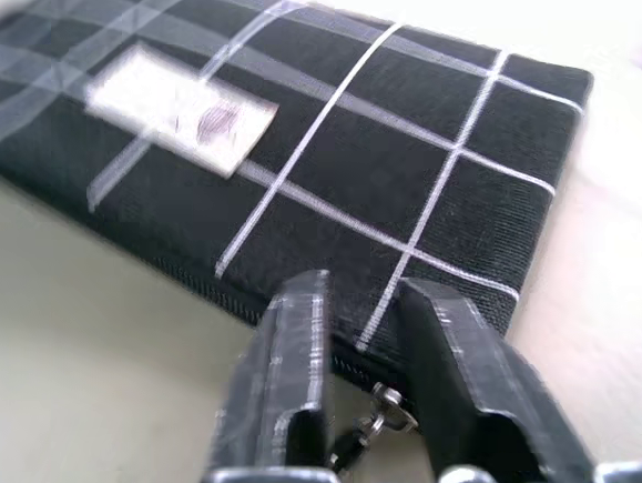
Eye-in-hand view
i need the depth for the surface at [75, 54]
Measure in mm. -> About 147 millimetres
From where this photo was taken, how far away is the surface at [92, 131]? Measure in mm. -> About 127 millimetres
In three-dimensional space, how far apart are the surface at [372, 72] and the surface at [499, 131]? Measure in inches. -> About 1.7 inches
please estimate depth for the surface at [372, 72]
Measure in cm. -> About 13.7 centimetres
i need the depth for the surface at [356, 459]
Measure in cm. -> About 9.2 centimetres
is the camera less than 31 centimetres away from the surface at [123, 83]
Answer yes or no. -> Yes
